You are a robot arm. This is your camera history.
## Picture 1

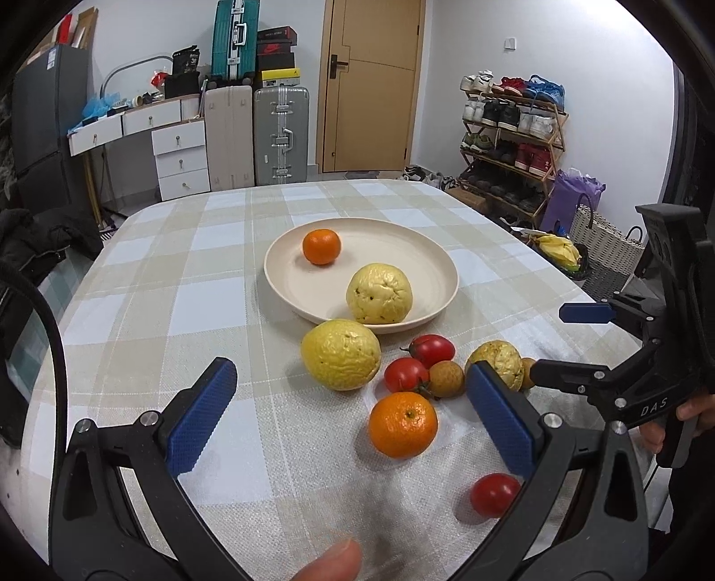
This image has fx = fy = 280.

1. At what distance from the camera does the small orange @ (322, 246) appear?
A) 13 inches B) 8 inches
A
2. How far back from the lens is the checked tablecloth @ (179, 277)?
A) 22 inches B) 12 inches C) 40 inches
B
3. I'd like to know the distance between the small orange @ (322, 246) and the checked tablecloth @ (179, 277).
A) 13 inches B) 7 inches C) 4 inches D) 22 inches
B
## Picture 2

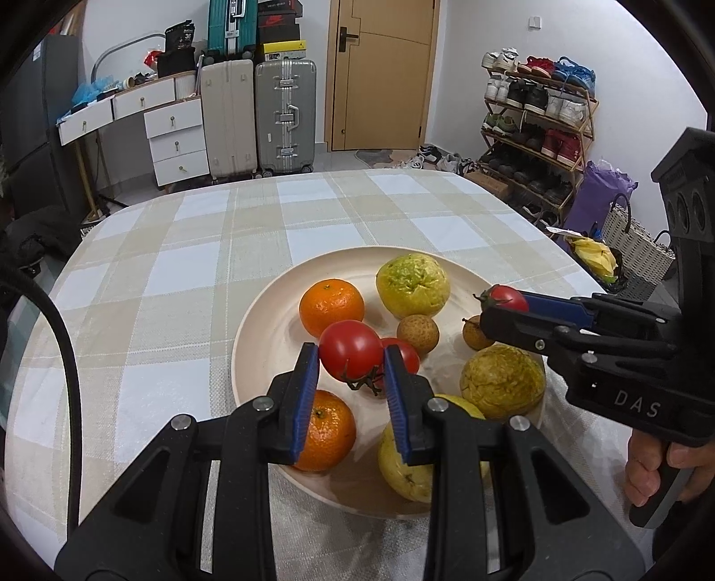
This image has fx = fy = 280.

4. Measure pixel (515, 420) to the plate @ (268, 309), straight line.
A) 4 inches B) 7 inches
B
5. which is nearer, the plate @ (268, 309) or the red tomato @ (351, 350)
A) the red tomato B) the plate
A
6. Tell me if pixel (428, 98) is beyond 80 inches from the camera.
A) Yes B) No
A
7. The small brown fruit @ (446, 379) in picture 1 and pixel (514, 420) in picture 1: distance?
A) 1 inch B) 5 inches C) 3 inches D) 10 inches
B
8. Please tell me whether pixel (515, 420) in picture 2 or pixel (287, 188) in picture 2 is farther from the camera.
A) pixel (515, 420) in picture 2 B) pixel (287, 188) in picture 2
B
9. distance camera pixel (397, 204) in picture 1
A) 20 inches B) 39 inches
A
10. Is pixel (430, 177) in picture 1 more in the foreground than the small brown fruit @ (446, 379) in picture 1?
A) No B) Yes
A
